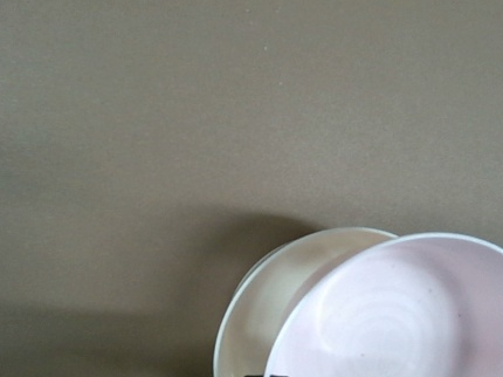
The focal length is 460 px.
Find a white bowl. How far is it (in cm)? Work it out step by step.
Pixel: (260, 316)
Opposite edges: (212, 372), (346, 227)
Size in pixels = sqrt((346 - 212)^2 + (372 - 227)^2) = 197 px
Real size ≈ 9.9 cm
Depth = focal length * real size / size in pixels = 460 * 9.9 / 197 = 23.1 cm
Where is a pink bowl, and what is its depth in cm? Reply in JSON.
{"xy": [432, 356], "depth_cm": 20.6}
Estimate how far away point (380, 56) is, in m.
0.231
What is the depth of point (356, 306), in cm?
20.2
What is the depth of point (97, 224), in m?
0.207
